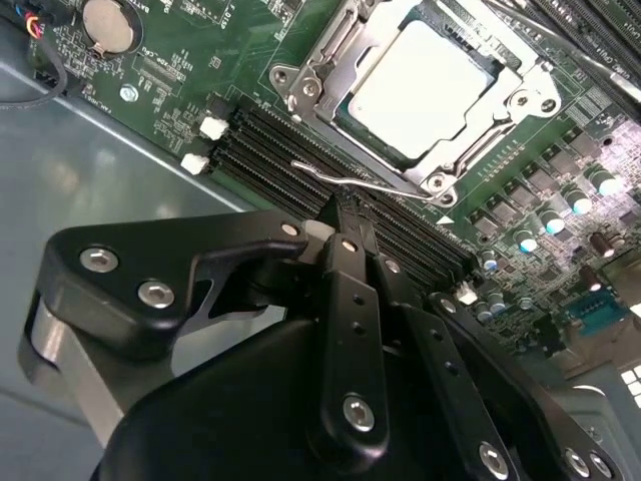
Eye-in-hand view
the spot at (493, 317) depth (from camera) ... 0.232 m
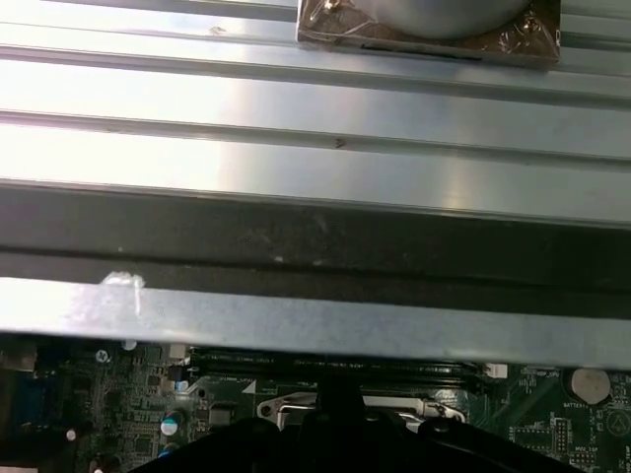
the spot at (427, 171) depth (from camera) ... 0.233 m
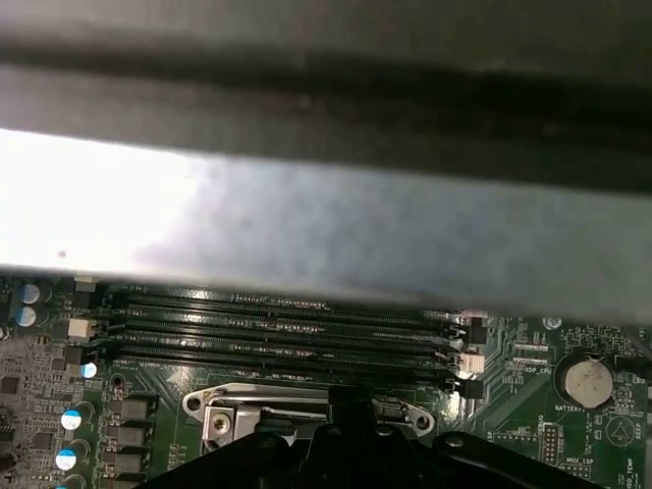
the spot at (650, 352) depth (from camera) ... 0.158 m
